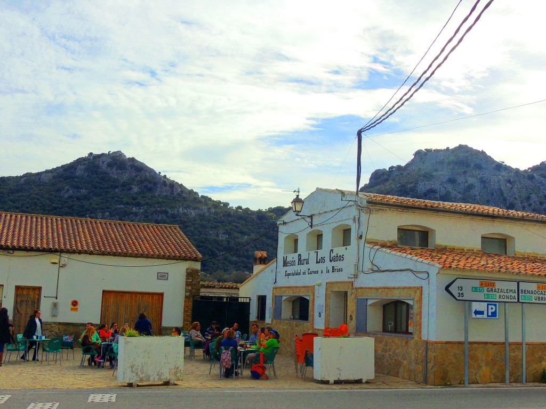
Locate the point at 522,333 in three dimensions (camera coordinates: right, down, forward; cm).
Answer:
(623, 322, 1427)

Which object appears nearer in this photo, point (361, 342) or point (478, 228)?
point (361, 342)

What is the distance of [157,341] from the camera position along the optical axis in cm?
1180

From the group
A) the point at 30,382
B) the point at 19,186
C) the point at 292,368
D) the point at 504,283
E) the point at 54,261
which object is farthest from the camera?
the point at 19,186

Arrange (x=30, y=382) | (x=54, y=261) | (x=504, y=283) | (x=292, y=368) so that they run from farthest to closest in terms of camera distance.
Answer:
(x=54, y=261) > (x=292, y=368) > (x=504, y=283) > (x=30, y=382)

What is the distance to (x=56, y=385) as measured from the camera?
11.4 m

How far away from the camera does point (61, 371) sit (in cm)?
1362

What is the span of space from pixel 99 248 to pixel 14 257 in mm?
2974

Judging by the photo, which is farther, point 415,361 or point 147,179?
point 147,179

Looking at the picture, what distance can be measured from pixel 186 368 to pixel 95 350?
2399 millimetres

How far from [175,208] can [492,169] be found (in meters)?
32.2

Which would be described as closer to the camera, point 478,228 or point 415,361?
point 415,361

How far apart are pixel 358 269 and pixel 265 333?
3.74 meters

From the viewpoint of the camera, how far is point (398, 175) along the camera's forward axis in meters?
55.1

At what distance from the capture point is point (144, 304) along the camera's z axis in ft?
71.9

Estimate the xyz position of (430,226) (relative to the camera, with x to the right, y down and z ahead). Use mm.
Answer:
(4954, 698, 18016)

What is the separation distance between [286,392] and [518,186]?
45774 millimetres

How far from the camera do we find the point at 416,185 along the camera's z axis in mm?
51094

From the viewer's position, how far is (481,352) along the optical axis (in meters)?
13.9

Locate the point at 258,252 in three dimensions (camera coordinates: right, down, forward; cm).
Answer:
(-68, 230, 2758)

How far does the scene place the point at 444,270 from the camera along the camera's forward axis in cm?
1365

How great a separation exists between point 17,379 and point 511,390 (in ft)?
34.9

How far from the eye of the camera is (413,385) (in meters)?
13.2
